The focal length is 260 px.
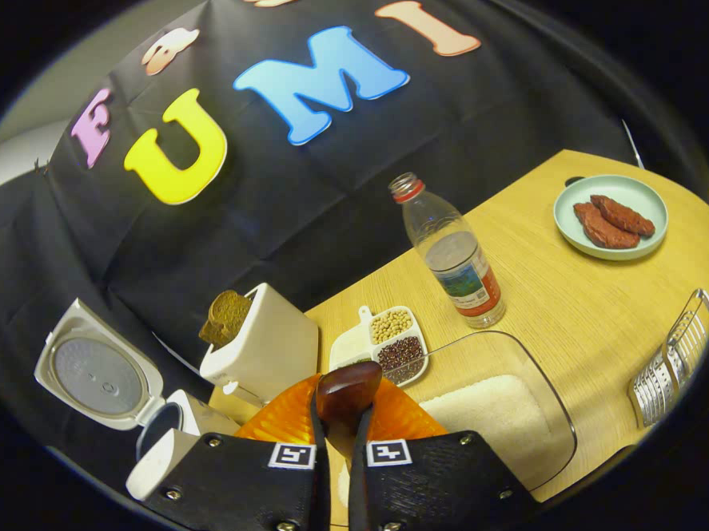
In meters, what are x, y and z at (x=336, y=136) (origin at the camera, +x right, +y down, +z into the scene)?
(-0.034, -0.318, 0.491)

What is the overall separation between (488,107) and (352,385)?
0.691 meters

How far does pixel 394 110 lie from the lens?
0.463 meters

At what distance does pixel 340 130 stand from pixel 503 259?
43.7cm

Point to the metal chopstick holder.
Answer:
(672, 360)

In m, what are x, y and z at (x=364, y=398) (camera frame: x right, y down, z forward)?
(0.005, 0.063, 0.093)

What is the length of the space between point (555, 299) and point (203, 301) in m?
0.808

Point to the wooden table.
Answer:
[568,309]

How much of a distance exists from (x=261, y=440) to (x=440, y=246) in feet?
0.733

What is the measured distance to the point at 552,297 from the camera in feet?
0.818

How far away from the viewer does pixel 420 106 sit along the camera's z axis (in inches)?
17.99

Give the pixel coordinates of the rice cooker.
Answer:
[97, 377]

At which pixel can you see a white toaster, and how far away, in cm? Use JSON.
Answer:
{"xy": [264, 345], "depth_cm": 33.6}

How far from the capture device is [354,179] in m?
0.535

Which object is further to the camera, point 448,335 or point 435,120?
point 435,120

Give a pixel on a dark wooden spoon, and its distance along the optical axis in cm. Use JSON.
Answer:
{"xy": [349, 388], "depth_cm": 9.1}

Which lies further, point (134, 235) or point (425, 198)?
point (134, 235)

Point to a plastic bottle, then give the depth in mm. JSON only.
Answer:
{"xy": [456, 257], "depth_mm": 236}

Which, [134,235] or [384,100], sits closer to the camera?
[384,100]

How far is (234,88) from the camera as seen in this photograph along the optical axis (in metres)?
0.419

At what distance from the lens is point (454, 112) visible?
45.8 cm

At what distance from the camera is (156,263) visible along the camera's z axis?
0.589 metres

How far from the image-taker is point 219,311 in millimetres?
345
